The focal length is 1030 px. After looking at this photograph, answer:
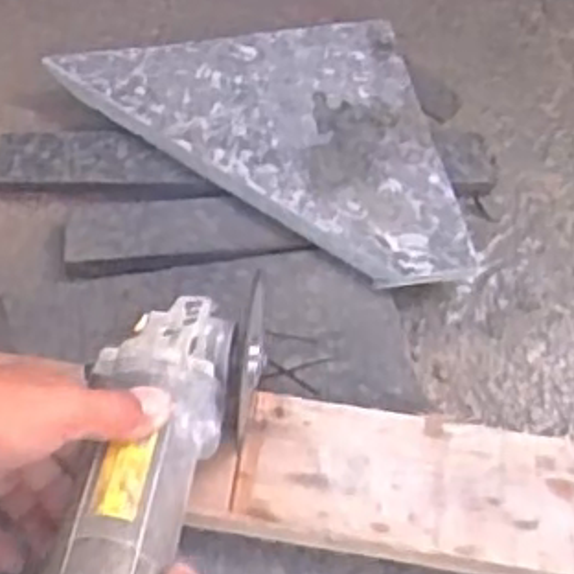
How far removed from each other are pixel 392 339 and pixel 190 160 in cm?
19.0

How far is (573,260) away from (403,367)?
166 millimetres

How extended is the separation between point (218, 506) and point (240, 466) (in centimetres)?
2.7

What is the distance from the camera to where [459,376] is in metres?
0.69

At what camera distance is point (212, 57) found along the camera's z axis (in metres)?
0.77

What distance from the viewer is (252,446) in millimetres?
605

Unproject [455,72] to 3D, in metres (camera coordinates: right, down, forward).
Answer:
(0.134, -0.171, 0.823)

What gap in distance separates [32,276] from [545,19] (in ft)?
1.56

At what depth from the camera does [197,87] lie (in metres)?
0.76

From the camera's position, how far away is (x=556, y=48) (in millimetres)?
850

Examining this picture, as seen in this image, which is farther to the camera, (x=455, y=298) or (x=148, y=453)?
(x=455, y=298)

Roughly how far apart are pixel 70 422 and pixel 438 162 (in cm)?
36.6

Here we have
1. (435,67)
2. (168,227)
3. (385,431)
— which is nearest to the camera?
(385,431)

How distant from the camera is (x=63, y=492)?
1.762 feet

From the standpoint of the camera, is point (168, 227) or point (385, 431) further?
point (168, 227)

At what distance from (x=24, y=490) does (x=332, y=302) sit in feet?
0.79

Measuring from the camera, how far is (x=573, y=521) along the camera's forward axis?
59.6 centimetres

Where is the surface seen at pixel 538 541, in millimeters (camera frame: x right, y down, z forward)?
(134, 136, 589)

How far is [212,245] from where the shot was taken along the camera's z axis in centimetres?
71.2

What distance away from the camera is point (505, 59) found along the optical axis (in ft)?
2.75

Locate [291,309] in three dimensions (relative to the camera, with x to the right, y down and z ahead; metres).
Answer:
(0.003, 0.014, 0.682)

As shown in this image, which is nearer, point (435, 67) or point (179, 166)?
point (179, 166)

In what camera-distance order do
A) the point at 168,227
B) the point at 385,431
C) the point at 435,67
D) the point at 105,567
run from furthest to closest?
1. the point at 435,67
2. the point at 168,227
3. the point at 385,431
4. the point at 105,567
